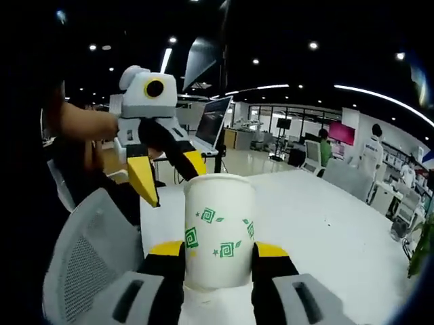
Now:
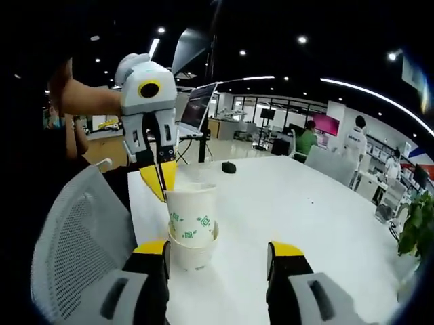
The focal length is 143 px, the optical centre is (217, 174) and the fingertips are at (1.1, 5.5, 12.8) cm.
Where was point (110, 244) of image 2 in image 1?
[119, 265]
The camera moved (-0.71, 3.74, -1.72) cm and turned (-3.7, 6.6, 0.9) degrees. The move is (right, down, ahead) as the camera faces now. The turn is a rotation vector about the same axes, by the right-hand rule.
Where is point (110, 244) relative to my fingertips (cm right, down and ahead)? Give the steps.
Match in image 1: (119, 265)
Lens distortion: too large to triangulate
Estimated depth ≈ 19.1 cm
Right of the camera ≈ -20.3 cm
Down from the camera ≈ 13.3 cm
From the fingertips = (right, down, depth) - fingertips = (-20.3, 13.3, 19.1) - (1.1, 5.5, 12.8) = (-21.4, 7.8, 6.3) cm
Would closing now pinch that exact spot? no
